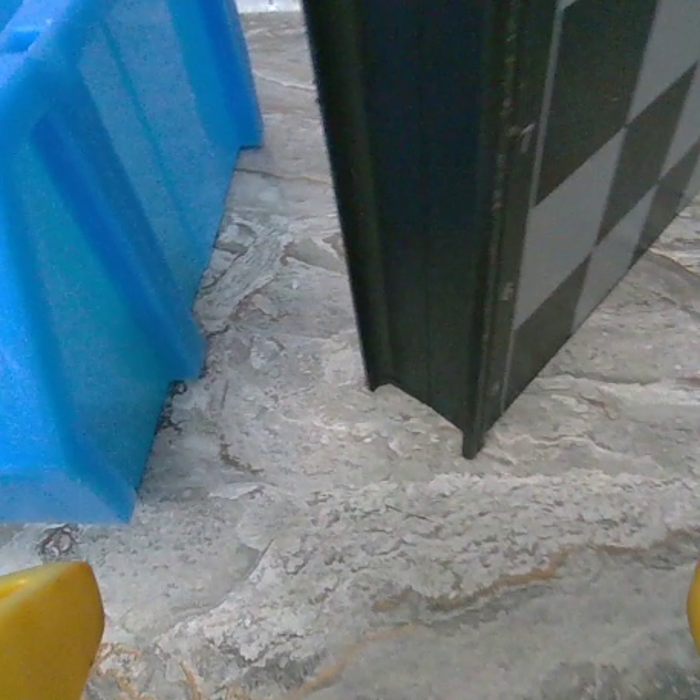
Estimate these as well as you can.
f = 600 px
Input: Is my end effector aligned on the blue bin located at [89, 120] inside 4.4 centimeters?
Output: no
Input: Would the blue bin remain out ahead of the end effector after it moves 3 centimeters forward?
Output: yes
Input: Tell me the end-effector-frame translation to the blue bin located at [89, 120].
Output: left 6.9 centimeters / up 6.4 centimeters / forward 7.6 centimeters
